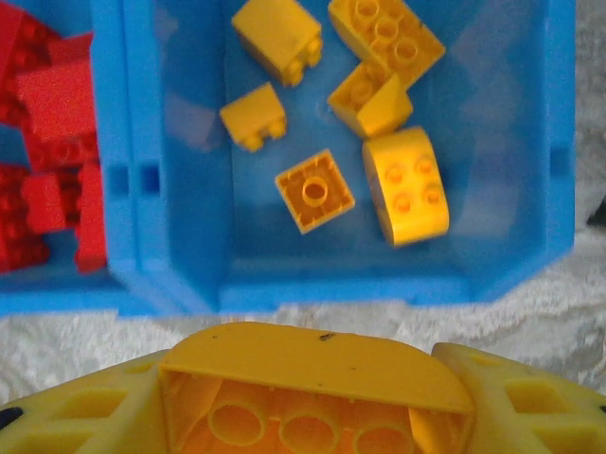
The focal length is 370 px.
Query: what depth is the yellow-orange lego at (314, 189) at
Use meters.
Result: 0.196 meters, roughly.
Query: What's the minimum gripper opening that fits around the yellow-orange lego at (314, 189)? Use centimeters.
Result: About 3.2 centimeters, judging by the image.
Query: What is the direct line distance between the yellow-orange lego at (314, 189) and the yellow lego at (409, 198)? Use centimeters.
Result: Looks like 5.0 centimeters.
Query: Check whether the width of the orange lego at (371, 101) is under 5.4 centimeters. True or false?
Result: True
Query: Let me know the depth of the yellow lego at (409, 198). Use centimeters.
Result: Roughly 19.5 centimeters.
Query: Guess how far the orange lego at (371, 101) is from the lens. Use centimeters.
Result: 20.0 centimeters, roughly.
